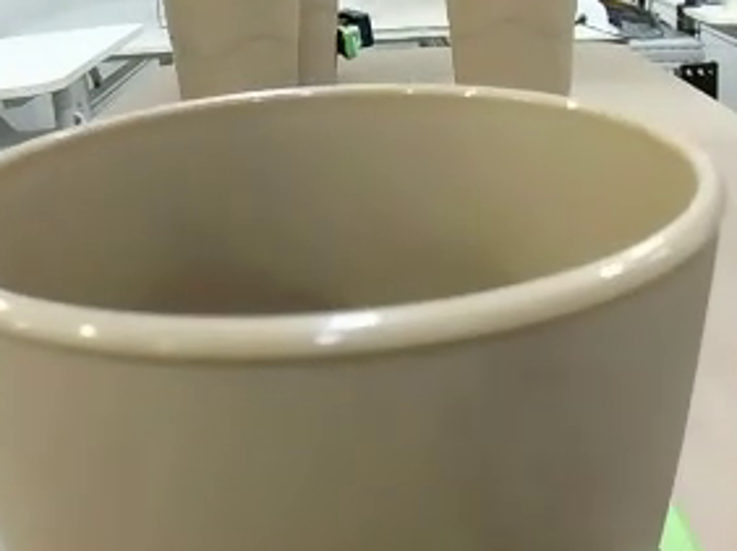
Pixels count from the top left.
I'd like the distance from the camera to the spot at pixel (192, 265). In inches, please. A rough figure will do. About 5 inches.
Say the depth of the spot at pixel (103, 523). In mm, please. It's 69 millimeters away.
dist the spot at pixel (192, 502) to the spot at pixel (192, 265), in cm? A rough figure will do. It's about 6 centimeters.
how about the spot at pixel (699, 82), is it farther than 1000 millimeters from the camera Yes
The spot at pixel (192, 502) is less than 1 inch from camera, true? No
